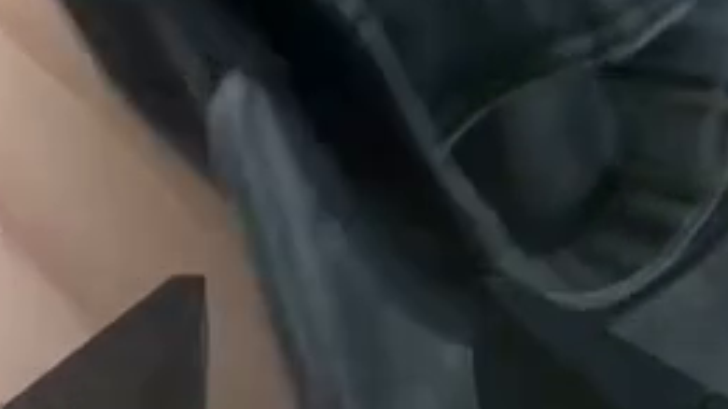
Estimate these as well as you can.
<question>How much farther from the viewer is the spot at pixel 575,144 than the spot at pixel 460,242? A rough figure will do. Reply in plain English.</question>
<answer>The spot at pixel 575,144 is 5 centimeters farther back.</answer>
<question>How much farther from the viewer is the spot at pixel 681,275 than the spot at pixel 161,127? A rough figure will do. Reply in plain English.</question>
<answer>The spot at pixel 681,275 is 3 centimeters farther back.</answer>
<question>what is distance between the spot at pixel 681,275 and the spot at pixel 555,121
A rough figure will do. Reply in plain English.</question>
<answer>~5 centimeters</answer>
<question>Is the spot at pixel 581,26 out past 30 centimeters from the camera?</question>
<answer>no</answer>
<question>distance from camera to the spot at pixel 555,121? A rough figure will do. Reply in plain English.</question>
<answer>18 centimeters.</answer>
